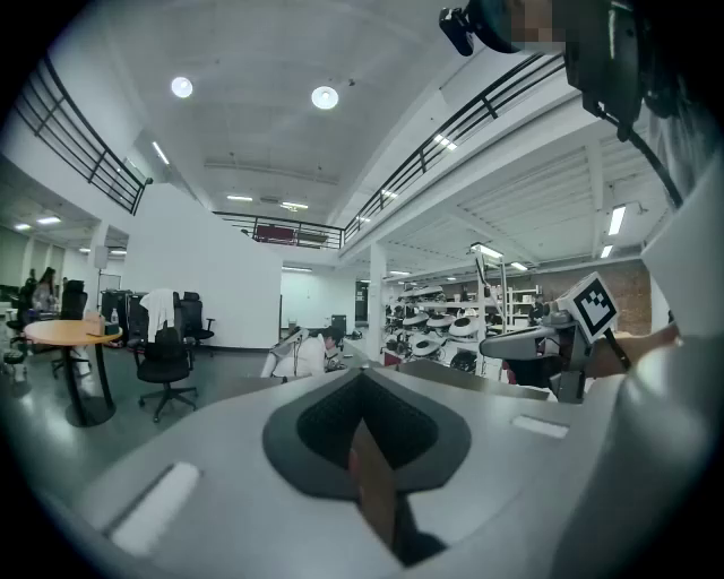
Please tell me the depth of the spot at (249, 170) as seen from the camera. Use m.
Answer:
Around 5.064 metres
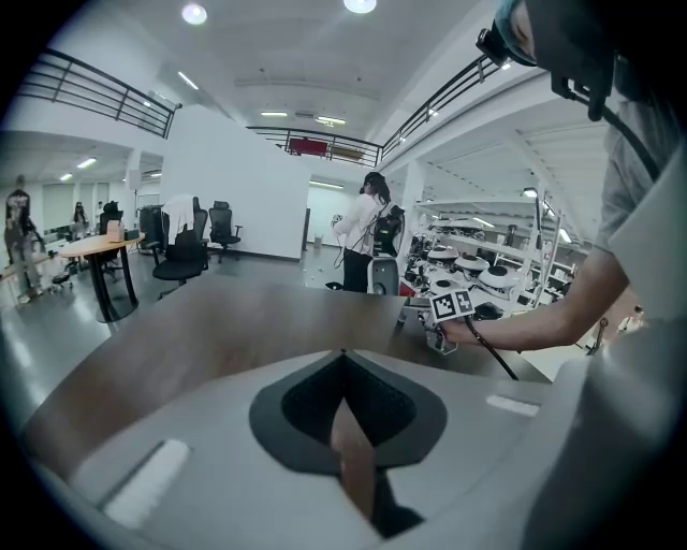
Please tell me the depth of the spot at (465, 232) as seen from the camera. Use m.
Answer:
Around 1.559 metres
